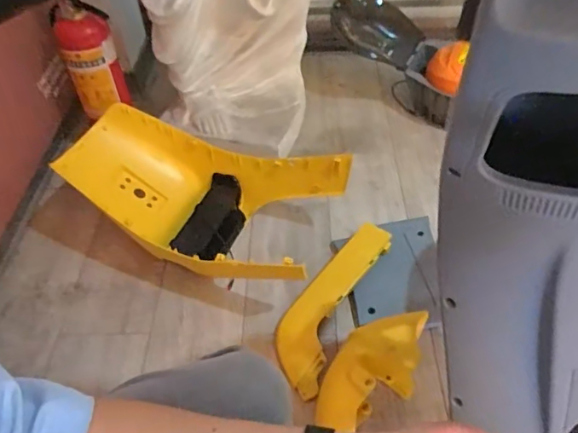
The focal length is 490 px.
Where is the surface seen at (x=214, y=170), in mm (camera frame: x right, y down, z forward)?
(-179, -109, 1177)

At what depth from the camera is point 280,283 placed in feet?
3.593

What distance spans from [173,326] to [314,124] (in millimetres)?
806

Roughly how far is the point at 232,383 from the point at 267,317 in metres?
0.649

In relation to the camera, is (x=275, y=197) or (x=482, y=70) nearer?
(x=482, y=70)

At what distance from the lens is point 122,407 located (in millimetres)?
372

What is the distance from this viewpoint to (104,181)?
113.3cm

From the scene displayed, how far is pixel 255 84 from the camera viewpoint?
4.686 feet

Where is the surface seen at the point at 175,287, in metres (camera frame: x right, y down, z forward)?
(-0.260, 0.162, 1.122)

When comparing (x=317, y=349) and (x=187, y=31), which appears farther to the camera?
(x=187, y=31)

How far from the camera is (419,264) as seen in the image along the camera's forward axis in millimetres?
1122

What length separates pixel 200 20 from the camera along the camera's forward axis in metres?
1.152

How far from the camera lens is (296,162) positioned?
3.682ft

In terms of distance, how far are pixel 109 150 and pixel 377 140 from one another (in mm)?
799

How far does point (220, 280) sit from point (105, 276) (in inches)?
10.71

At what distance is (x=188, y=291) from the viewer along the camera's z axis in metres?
1.113

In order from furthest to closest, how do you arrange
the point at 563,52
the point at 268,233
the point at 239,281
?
the point at 268,233, the point at 239,281, the point at 563,52

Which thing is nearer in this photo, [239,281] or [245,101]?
[239,281]

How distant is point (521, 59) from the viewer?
26.4cm

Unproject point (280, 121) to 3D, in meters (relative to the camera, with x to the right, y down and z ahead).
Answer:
(-0.023, -0.270, 1.397)

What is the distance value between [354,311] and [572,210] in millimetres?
718

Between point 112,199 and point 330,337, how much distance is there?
1.950ft

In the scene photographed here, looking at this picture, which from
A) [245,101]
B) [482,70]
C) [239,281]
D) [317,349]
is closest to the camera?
[482,70]
